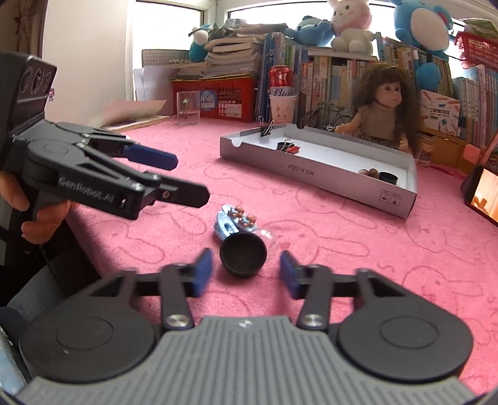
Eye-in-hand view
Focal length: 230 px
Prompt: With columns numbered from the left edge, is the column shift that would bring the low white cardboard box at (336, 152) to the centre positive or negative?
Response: Negative

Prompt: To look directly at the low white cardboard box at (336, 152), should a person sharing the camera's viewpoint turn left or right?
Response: Right

